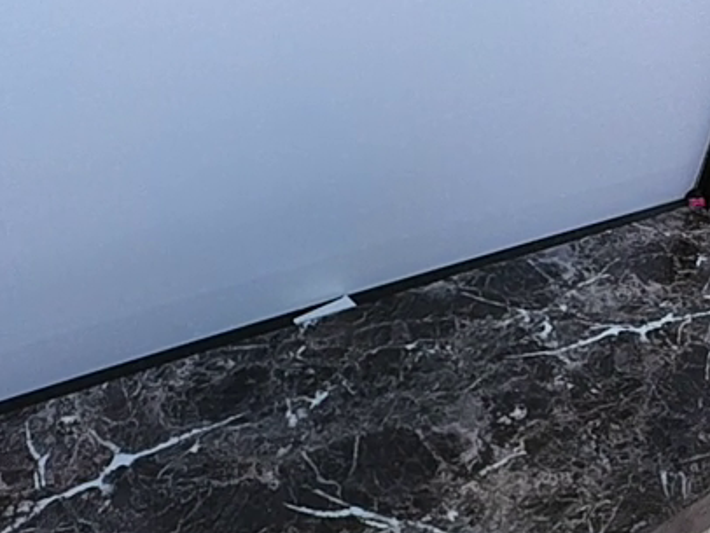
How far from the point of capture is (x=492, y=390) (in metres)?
0.472

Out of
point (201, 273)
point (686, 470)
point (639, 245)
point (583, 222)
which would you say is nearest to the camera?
point (686, 470)

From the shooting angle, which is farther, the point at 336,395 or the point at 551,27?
the point at 551,27

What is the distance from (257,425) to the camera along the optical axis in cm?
44.4

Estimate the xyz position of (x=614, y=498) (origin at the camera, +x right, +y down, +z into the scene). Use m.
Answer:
(0.189, 0.167, 0.385)

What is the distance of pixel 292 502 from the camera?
0.390 meters

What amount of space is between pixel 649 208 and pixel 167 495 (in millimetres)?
681

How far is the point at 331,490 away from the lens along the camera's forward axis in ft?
1.306

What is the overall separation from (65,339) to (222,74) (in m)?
0.260

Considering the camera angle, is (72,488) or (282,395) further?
(282,395)

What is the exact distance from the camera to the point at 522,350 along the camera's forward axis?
20.03 inches

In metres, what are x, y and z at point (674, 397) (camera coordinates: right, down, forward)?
(0.276, 0.110, 0.460)

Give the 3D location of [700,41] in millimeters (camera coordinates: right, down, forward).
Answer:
(410, -279, 607)

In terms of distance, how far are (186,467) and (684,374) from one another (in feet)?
1.417

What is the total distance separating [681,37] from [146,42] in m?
0.569

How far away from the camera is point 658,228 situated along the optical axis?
2.211 feet

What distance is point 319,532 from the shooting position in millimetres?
372

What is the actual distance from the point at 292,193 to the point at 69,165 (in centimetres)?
18.6

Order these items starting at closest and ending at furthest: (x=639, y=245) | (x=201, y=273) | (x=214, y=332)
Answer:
1. (x=201, y=273)
2. (x=214, y=332)
3. (x=639, y=245)

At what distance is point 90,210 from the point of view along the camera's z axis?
0.427 metres

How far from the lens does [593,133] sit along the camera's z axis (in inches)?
24.25

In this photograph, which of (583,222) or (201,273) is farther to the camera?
(583,222)

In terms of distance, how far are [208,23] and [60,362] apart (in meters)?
0.313
